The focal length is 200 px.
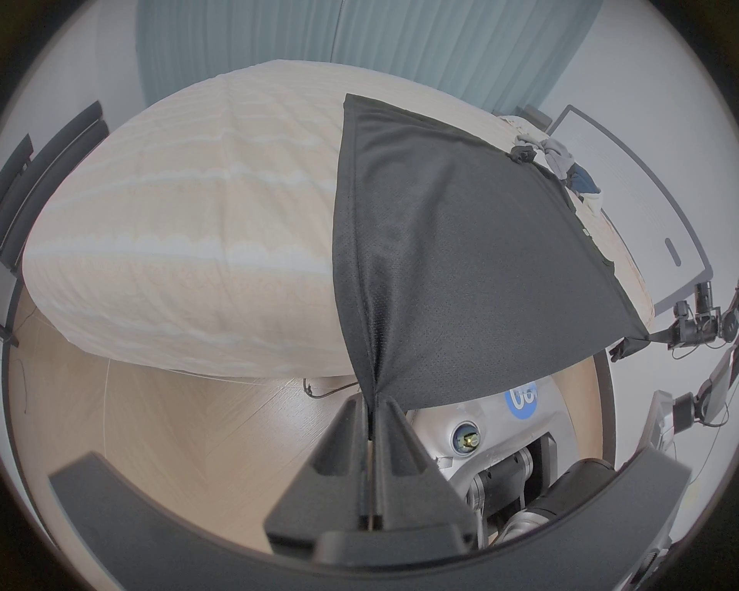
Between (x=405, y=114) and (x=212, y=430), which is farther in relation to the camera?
(x=212, y=430)

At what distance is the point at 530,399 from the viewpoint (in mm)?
282

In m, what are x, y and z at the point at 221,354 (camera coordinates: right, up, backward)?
(-0.141, -0.056, -0.160)

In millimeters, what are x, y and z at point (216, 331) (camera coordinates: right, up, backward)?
(-113, -27, -125)

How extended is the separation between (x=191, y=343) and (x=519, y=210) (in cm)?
38.9

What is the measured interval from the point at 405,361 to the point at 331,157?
0.192m

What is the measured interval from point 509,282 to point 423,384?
131 millimetres

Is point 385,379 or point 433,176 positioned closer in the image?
point 385,379

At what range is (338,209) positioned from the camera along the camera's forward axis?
0.453 feet

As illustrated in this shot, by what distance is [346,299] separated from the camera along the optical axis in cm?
11.9

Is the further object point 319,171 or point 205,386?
point 205,386

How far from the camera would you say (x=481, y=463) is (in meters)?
0.233

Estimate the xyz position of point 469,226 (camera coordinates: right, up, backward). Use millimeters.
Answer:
(97, 67, -175)

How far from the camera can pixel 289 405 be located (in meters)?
0.433

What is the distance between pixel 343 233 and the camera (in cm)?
13.0

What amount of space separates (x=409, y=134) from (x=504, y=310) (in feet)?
0.797

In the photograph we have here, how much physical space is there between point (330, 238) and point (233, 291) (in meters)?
0.070

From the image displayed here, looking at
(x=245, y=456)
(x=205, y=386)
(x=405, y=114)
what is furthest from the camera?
(x=205, y=386)

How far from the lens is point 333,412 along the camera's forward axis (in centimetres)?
45.1

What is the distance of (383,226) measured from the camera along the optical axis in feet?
0.478

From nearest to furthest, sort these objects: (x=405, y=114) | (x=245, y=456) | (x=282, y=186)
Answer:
(x=282, y=186), (x=405, y=114), (x=245, y=456)

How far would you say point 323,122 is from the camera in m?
0.207

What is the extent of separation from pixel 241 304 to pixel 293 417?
1.441 feet
